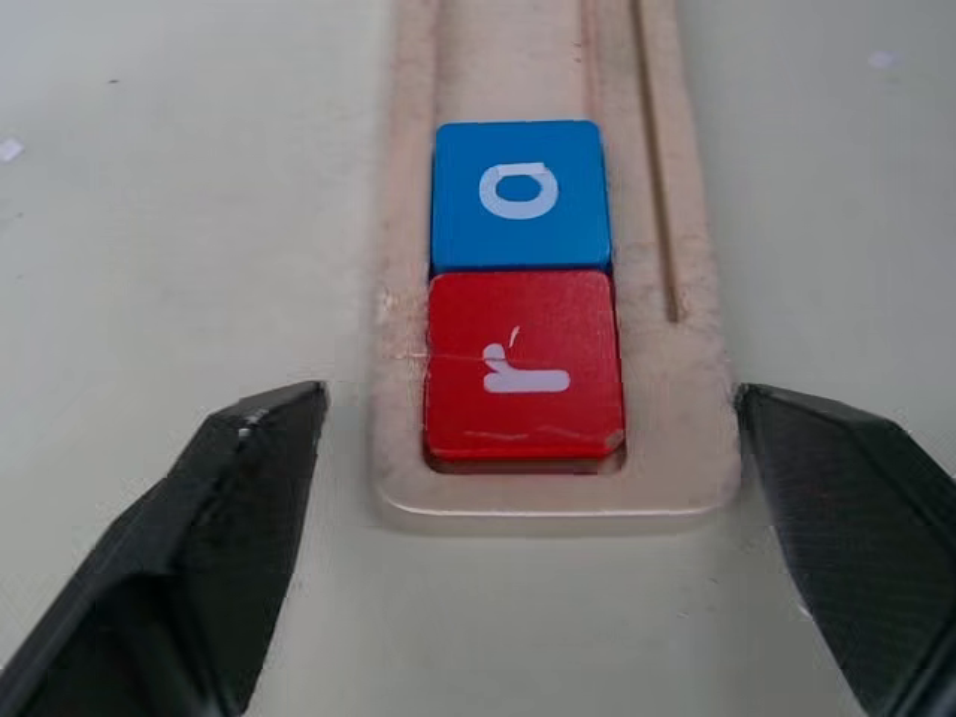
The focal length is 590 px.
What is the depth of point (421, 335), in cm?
10.2
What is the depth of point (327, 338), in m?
0.107
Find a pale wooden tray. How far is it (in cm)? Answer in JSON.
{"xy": [480, 60], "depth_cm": 12.6}
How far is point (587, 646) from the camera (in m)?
0.090
